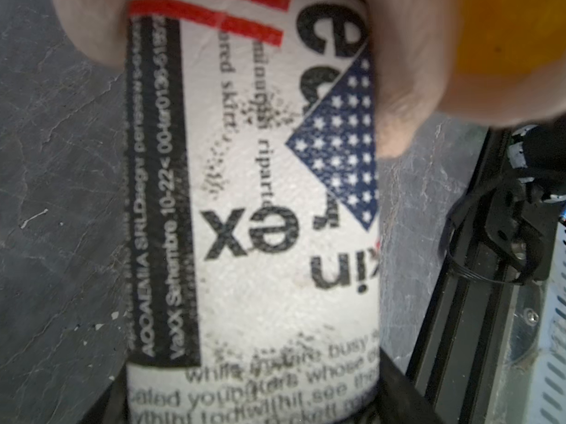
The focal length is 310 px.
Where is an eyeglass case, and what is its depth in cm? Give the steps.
Location: (254, 208)
Edges: (127, 193), (377, 189)
Size in pixels = √((377 - 127)² + (193 - 189)²) = 250 px
True size ≈ 5.3 cm
Distance = focal length × true size / size in pixels = 310 × 5.3 / 250 = 6.6 cm
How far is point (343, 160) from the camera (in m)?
0.066
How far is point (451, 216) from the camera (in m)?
0.260
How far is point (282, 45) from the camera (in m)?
0.063
